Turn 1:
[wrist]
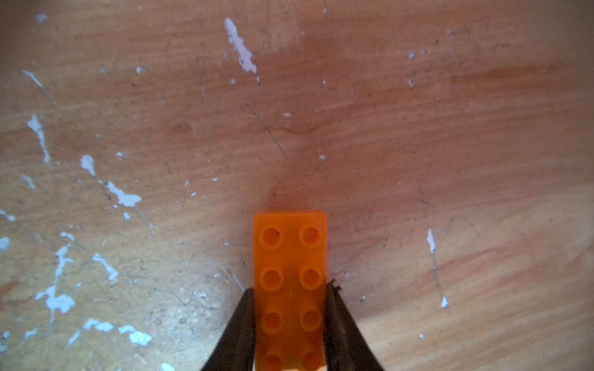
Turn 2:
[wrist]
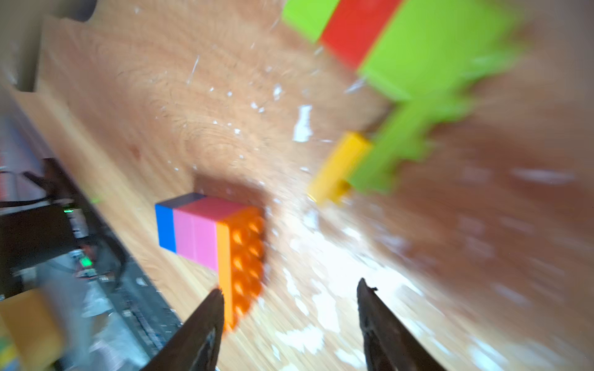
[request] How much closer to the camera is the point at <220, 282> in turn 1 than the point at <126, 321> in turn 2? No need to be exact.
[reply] 173 mm
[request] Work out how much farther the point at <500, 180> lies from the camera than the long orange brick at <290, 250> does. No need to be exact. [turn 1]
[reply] 31 mm
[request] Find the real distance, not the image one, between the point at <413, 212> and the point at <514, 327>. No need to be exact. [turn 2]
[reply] 63 mm
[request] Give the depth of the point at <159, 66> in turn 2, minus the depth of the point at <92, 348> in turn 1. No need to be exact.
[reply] 68 mm
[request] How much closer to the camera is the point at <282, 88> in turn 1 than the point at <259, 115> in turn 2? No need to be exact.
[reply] 31 mm
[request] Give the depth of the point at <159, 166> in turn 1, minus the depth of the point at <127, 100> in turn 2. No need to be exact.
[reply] -94 mm
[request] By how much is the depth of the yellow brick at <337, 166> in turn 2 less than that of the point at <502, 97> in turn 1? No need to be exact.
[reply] 27 mm
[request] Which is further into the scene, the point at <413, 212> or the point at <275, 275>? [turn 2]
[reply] The point at <275, 275>
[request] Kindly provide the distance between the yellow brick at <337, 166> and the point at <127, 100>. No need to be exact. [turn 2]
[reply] 213 mm
